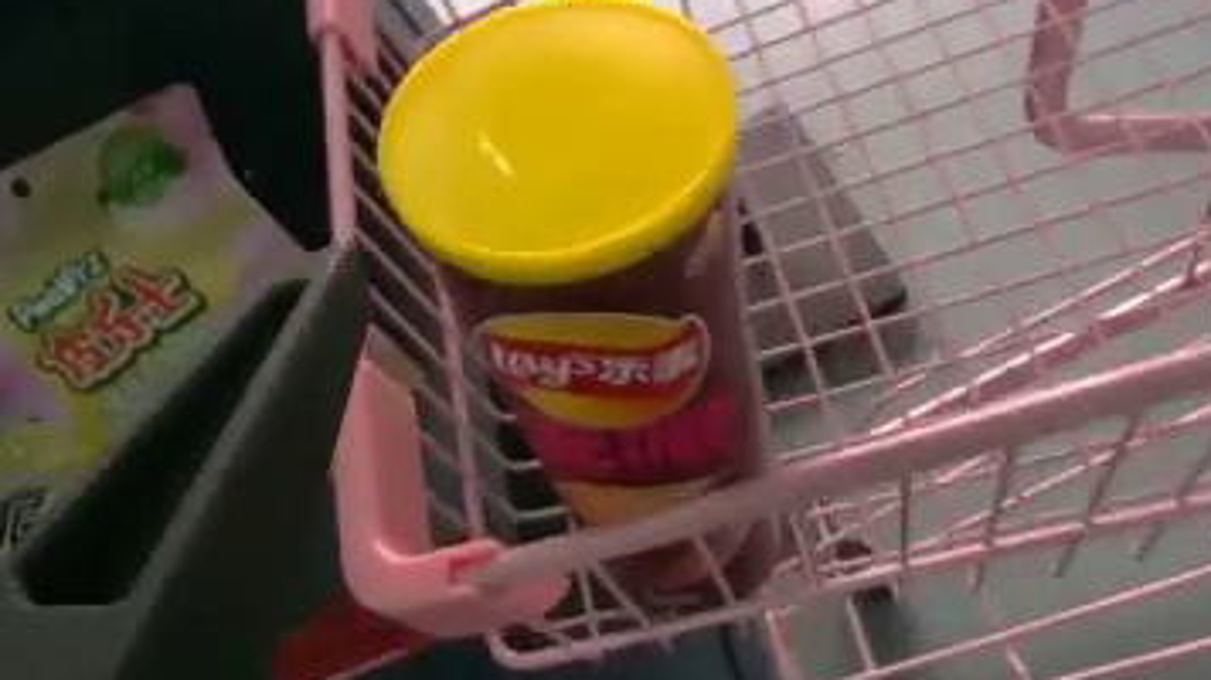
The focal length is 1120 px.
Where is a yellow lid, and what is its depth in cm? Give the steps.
Position in the image: (559, 120)
Endpoints: (379, 141), (736, 141)
Size in the image = 736 − 379 = 357 px
Real size ≈ 6.9 cm
Distance = focal length × real size ÷ size in the image = 1120 × 6.9 ÷ 357 = 21.6 cm
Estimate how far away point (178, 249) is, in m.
0.465
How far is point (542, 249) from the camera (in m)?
0.198
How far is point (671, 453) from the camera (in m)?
0.264
